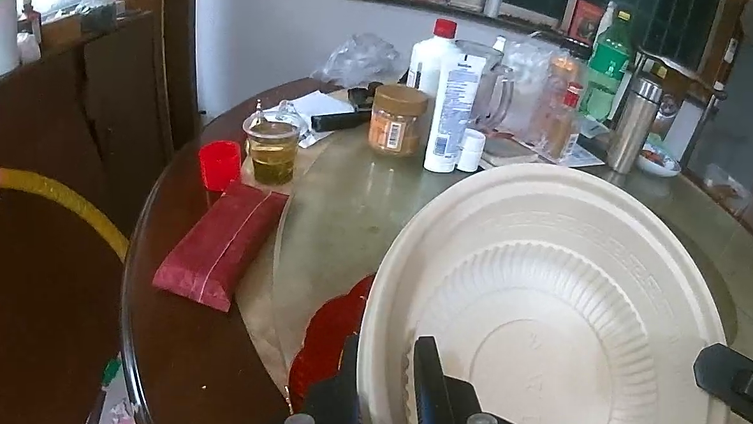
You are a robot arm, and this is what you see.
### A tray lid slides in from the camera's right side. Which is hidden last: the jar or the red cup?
the red cup

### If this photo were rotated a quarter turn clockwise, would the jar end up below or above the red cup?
below

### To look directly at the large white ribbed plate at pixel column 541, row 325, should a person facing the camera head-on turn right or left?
left

